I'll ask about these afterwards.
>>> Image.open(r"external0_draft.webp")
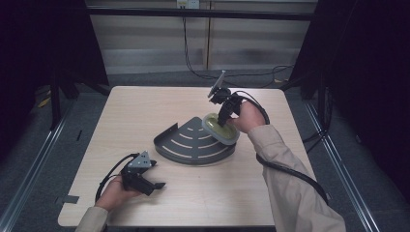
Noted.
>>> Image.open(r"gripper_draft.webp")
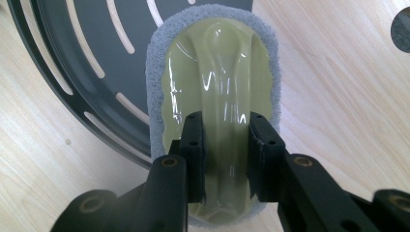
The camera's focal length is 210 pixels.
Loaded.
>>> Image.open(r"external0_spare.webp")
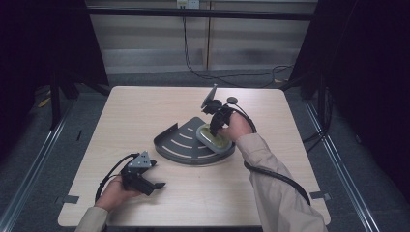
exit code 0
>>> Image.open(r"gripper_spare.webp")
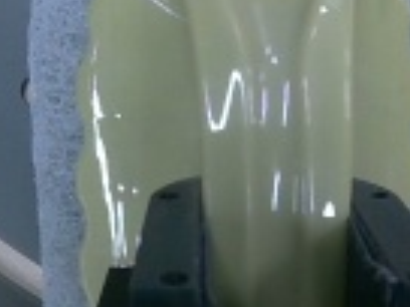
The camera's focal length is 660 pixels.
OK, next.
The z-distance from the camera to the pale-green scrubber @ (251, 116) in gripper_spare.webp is 9.0 centimetres.
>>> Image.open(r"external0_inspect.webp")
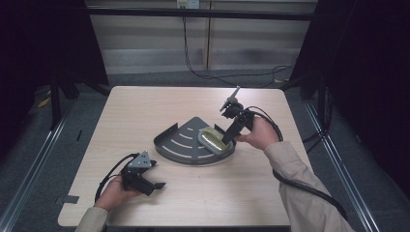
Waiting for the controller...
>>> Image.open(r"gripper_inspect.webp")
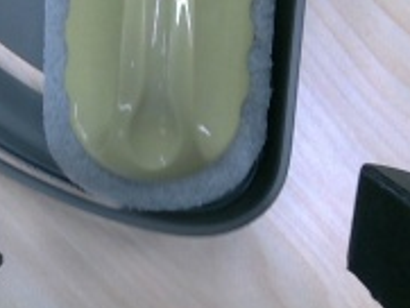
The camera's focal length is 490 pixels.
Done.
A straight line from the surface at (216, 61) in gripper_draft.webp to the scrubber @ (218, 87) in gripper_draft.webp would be 1.1 centimetres long.
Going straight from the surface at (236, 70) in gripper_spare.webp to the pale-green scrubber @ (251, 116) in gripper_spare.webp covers 0.7 centimetres.
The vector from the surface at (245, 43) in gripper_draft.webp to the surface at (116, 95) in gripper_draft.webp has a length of 17.0 centimetres.
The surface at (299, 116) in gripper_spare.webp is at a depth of 9.0 centimetres.
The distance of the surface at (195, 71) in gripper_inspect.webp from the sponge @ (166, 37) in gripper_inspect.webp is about 1.4 centimetres.
